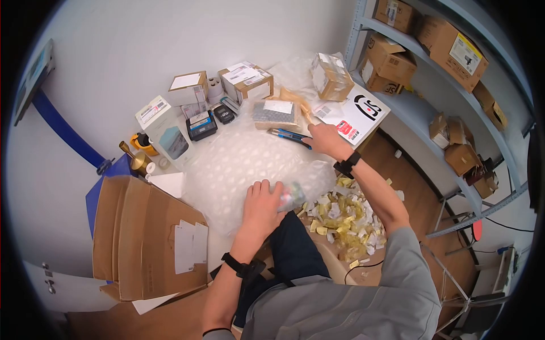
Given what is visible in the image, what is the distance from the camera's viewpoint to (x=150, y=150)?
1.709 feet

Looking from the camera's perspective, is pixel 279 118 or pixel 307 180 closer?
pixel 307 180

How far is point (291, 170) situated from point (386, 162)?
1267 millimetres

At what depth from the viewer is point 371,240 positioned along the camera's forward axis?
1.04 metres

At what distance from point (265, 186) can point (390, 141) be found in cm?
159.9

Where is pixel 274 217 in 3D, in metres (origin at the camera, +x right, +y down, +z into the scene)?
(-0.001, 0.108, 0.384)

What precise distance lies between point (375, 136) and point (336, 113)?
1.08m

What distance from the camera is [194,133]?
560 millimetres

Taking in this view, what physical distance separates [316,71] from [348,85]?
0.521 ft

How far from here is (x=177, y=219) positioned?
0.31 m

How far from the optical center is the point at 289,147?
0.56 metres

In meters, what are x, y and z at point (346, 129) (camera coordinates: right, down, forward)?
(0.268, -0.146, 0.602)

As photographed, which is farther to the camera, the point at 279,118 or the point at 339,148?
the point at 279,118

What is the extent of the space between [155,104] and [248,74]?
0.40 metres

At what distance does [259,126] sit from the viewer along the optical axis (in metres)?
0.60

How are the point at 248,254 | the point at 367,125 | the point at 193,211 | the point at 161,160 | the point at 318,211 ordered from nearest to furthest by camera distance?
1. the point at 248,254
2. the point at 193,211
3. the point at 161,160
4. the point at 367,125
5. the point at 318,211

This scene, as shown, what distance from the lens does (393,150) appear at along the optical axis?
141.9 centimetres

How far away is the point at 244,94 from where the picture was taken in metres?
0.61

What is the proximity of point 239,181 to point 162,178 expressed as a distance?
235 millimetres

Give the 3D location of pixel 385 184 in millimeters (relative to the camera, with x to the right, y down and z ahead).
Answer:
(263, 37, 353)

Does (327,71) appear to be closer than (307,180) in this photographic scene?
No

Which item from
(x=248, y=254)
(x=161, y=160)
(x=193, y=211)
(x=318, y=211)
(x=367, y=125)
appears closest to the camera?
(x=248, y=254)

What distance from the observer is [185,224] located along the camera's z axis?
335 millimetres
